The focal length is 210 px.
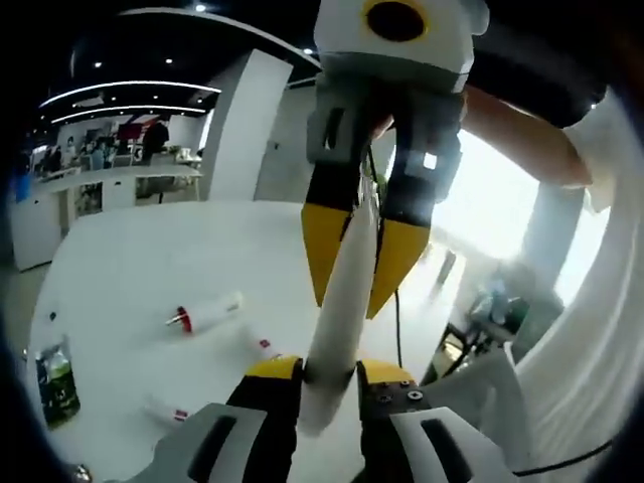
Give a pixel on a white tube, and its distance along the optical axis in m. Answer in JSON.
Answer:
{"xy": [340, 302], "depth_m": 0.085}

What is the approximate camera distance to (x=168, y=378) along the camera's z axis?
19.8cm

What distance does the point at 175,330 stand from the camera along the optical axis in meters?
0.275

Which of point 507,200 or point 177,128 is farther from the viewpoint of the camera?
point 177,128

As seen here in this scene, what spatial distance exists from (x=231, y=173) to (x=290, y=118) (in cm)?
139.4

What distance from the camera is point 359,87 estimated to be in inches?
3.18

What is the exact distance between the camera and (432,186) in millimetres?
83

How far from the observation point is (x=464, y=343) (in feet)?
3.097

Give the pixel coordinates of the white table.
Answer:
(131, 262)

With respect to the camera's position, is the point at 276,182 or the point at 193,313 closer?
the point at 193,313

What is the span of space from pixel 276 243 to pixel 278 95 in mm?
2619

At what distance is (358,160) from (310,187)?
2.5cm

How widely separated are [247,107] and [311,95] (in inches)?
45.51

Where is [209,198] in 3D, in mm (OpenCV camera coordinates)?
(-1527, -813, 2265)

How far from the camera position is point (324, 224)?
0.091 meters

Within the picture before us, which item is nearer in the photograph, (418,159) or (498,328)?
(418,159)

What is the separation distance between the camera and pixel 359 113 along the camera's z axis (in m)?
0.084

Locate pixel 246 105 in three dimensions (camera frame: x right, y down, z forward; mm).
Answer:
(-1046, -1930, 1905)

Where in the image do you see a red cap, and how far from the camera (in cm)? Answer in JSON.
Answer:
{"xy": [184, 319], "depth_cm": 27.4}

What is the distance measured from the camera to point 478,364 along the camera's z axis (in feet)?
0.767
